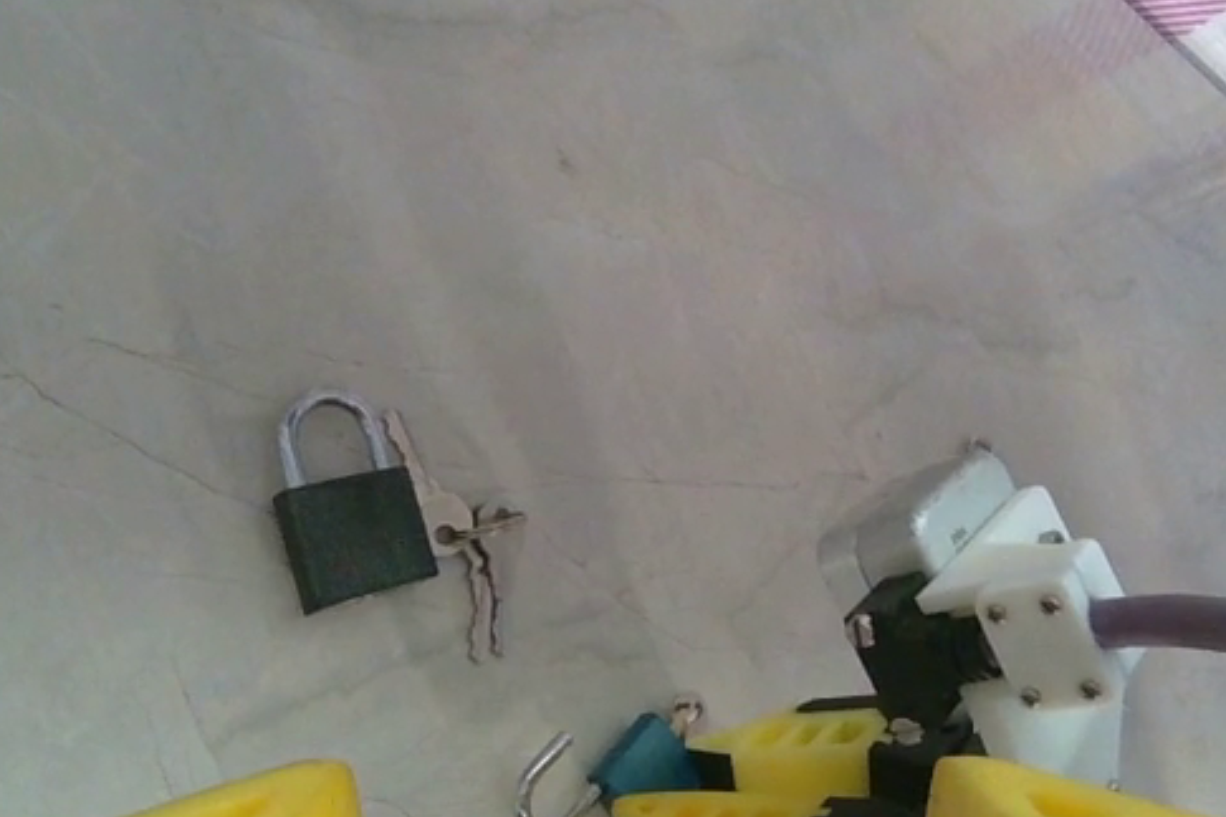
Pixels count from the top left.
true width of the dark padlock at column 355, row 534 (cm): 3.1
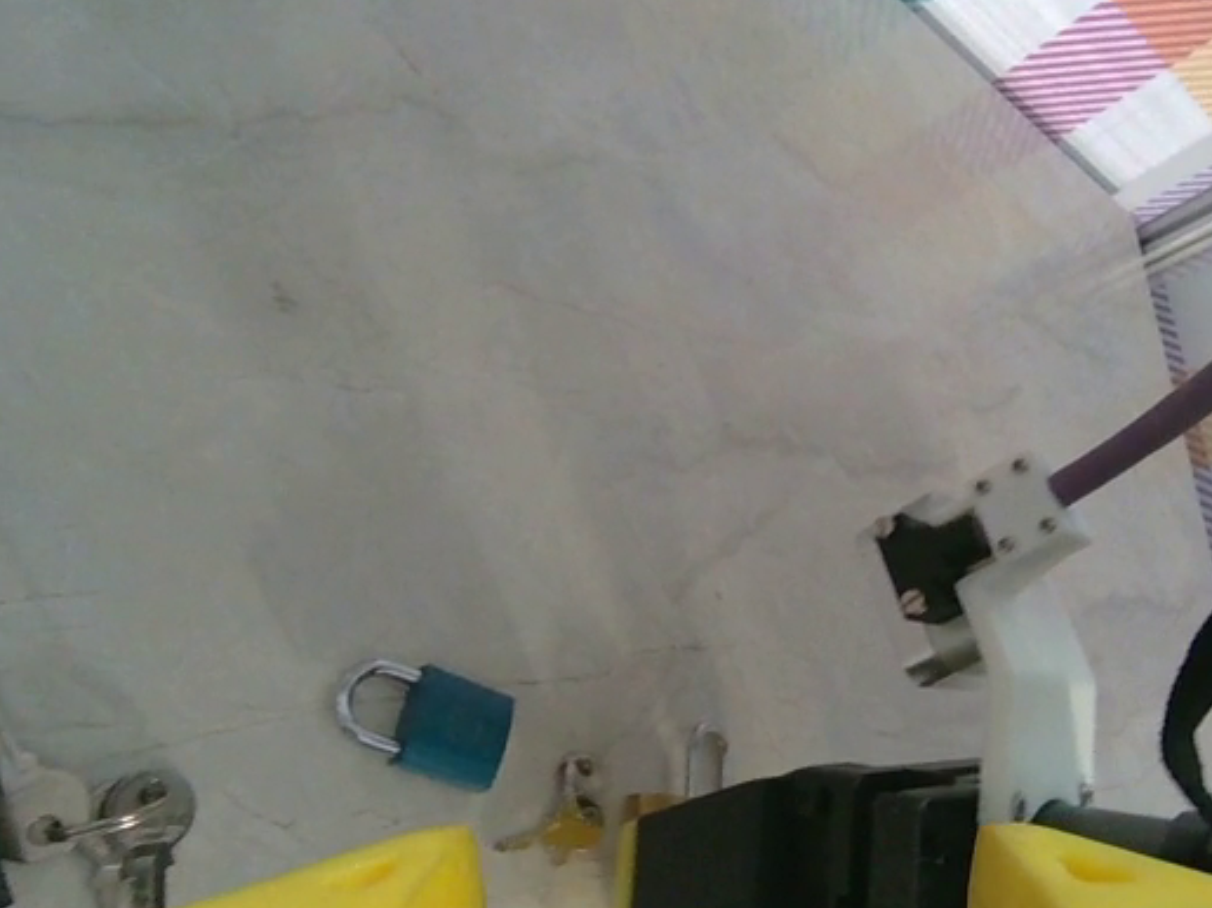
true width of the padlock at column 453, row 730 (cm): 2.4
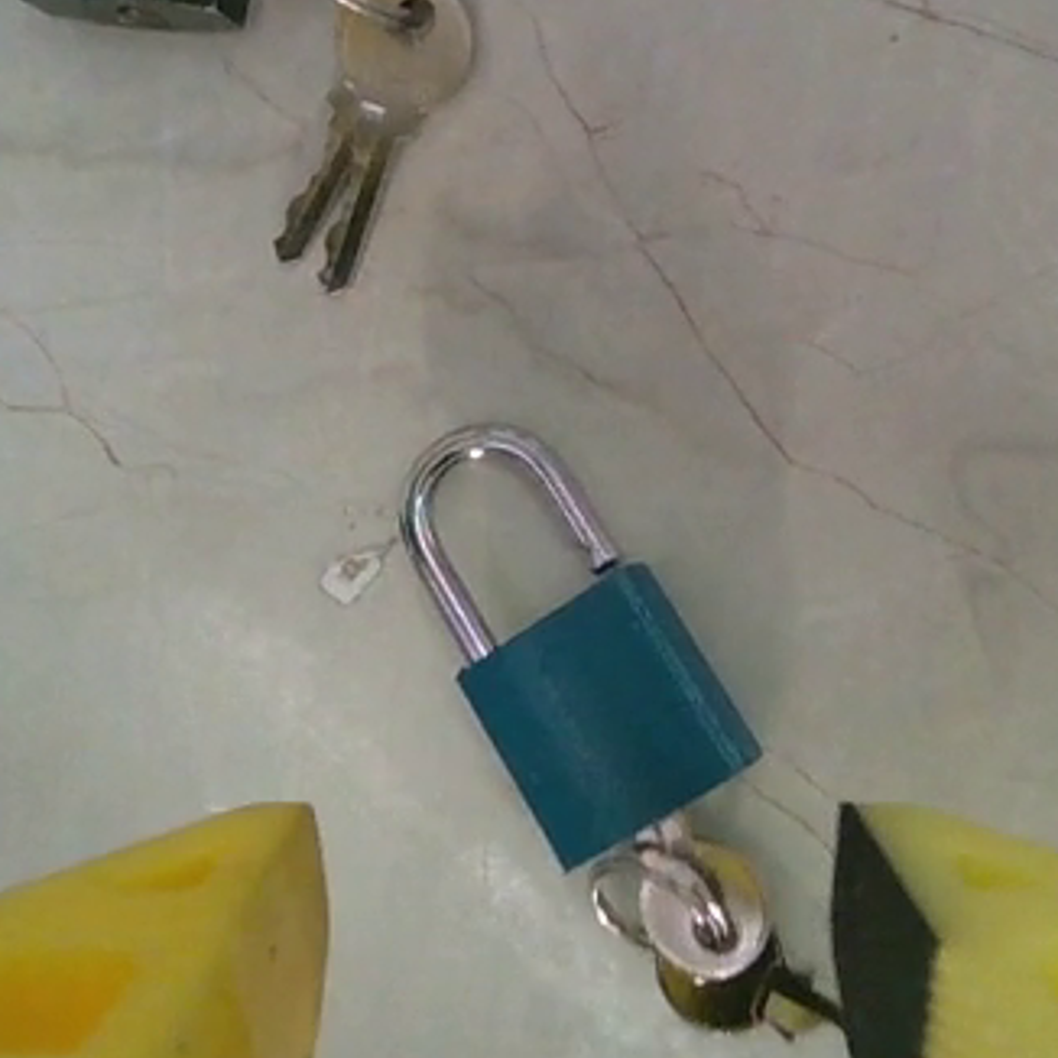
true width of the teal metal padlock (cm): 2.4
